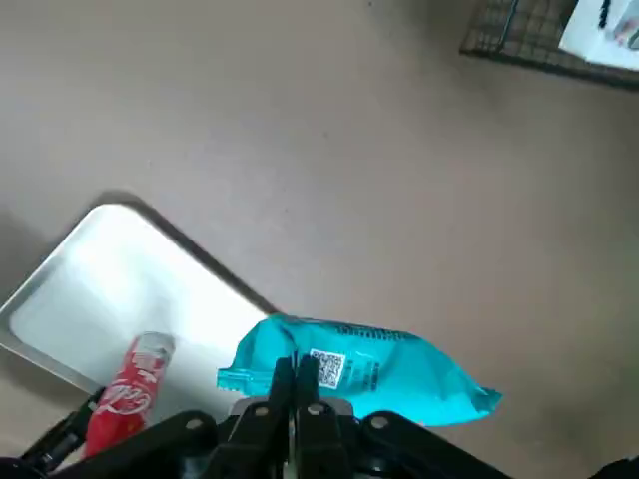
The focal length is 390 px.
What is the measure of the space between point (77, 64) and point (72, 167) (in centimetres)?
9.8

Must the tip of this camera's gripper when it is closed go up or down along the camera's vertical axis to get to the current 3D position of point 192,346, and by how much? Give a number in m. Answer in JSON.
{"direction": "down", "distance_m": 0.083}

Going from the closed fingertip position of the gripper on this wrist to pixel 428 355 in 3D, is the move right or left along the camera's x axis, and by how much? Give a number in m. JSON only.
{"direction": "right", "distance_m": 0.056}

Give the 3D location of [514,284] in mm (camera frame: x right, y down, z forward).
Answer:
(230, 52, 456)

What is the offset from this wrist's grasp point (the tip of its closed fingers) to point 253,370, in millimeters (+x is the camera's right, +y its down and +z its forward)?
(-19, -2, 2)

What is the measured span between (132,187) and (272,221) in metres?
0.14

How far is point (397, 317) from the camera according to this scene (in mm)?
480

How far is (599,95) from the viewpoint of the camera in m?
0.34

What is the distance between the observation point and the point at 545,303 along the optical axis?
18.56 inches

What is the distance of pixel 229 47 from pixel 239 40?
1.0 cm

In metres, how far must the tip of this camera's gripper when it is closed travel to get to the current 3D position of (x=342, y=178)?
0.26

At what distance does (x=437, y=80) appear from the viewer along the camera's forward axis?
33.8cm

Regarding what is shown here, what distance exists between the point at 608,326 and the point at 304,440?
55.4 cm

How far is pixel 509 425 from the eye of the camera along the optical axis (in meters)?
0.60

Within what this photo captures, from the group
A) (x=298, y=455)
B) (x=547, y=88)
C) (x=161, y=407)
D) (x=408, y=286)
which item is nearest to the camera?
(x=298, y=455)

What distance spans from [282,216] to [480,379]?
37.2cm

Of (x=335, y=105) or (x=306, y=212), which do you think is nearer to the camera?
(x=335, y=105)

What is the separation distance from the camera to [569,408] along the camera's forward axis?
57.7 cm

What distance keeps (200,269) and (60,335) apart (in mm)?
217

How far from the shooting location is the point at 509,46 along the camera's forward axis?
12.64 inches

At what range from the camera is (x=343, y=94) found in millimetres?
344

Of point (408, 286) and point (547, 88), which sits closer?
point (547, 88)

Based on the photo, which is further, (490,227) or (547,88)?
(490,227)

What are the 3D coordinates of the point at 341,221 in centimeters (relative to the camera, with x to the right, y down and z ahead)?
(2.2, -2.1, 41.0)

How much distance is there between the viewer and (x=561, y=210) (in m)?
0.41

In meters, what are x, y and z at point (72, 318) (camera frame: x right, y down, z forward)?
(-0.306, 0.096, 0.473)

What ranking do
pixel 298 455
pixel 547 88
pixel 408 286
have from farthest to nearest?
1. pixel 408 286
2. pixel 547 88
3. pixel 298 455
